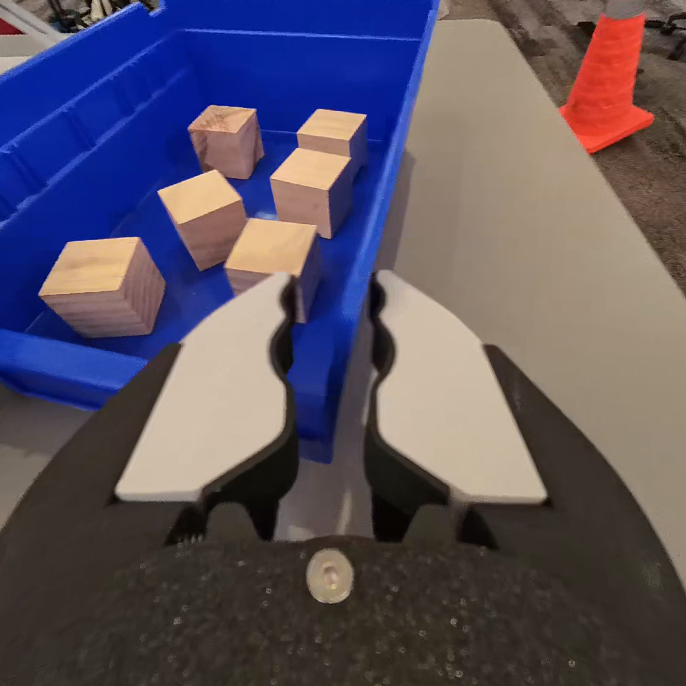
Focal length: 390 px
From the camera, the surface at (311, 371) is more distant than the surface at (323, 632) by 15.2cm.
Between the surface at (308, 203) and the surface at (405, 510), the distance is 19.8cm.
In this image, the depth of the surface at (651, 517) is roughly 16.4cm.
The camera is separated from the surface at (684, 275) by 115.5cm.
